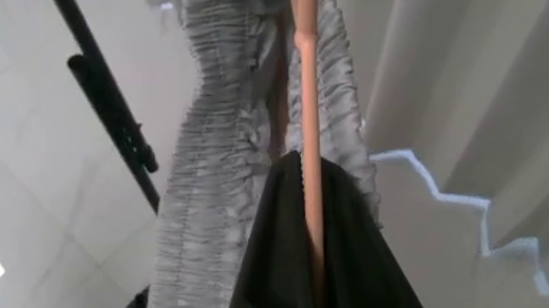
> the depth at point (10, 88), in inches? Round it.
Close to 59 in.
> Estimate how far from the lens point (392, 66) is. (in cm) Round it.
108 cm, roughly.
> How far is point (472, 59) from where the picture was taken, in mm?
It's 942 mm away.
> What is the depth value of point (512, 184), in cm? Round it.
It's roughly 107 cm from the lens.
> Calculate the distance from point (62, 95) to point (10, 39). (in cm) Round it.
That's roughly 34 cm.
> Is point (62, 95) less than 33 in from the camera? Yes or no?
no
